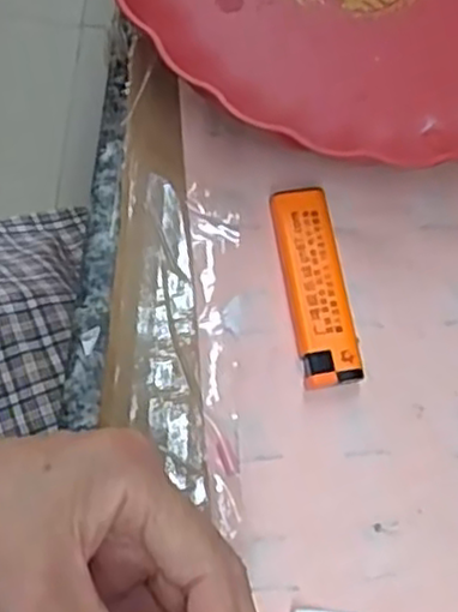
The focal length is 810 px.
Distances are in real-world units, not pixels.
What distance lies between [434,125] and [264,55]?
3.25 inches

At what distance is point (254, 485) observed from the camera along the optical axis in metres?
0.315

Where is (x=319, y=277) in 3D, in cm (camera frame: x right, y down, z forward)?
(3.6, -1.2, 32.5)

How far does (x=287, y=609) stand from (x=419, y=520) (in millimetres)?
60

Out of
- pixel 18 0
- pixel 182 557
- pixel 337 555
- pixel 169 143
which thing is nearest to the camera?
pixel 182 557

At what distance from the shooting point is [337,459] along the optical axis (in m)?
0.322

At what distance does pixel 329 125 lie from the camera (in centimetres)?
35.0

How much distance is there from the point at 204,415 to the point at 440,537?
0.330 ft

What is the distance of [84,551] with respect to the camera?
235mm

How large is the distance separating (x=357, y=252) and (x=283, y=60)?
9.4cm

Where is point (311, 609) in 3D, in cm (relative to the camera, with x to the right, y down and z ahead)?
(3.0, 10.9, 30.6)

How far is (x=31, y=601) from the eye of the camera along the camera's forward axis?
220mm

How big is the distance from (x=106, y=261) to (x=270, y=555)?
0.433 ft

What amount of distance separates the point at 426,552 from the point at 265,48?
221 millimetres

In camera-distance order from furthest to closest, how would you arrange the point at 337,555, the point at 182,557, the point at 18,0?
the point at 18,0
the point at 337,555
the point at 182,557

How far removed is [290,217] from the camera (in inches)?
13.11

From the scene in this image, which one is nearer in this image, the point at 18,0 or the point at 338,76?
the point at 338,76

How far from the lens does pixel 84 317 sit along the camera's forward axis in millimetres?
329

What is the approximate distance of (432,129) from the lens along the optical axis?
0.355 m

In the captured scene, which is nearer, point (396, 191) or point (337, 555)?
point (337, 555)

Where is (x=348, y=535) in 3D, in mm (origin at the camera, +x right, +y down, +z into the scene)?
(45, 85, 315)

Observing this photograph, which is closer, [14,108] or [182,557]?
[182,557]

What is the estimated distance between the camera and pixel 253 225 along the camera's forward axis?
1.123 feet
